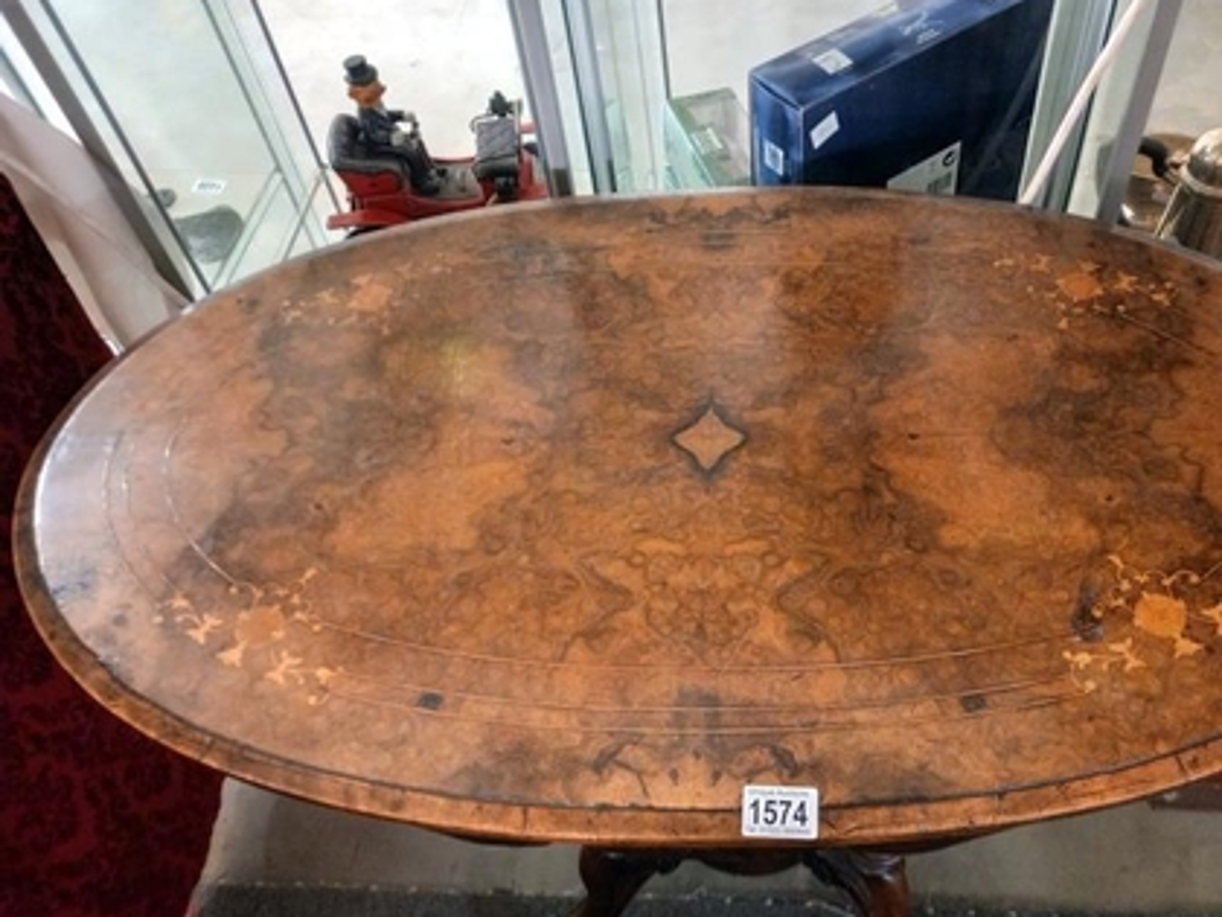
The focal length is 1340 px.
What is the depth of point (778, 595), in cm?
99.3
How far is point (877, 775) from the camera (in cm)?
91.9
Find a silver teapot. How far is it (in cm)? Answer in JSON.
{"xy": [1220, 193], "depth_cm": 144.4}
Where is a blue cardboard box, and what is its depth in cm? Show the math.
Pixel: (912, 91)
Edge pixels: (755, 155), (1048, 33)
Span in pixels = √((1048 - 755)² + (155 - 33)²) = 317 px
Real span ≈ 32.9 cm
Distance from the camera = focal length · real span / span in pixels = 1340 · 32.9 / 317 = 139.1 cm
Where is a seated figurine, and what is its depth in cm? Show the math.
Pixel: (388, 126)
Edge pixels: (344, 62), (434, 193)
Span in pixels = √((434 - 344)² + (193 - 62)²) = 159 px
Real span ≈ 18.3 cm
Distance from the camera = focal length · real span / span in pixels = 1340 · 18.3 / 159 = 154.2 cm
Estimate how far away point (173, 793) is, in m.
1.393
